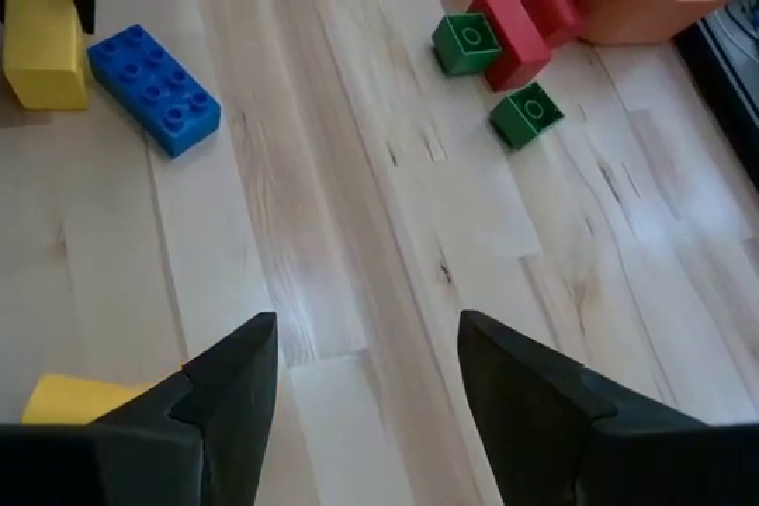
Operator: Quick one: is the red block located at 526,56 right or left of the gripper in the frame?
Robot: right
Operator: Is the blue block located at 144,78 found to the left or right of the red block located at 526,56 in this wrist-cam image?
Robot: left
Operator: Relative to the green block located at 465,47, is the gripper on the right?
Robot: no
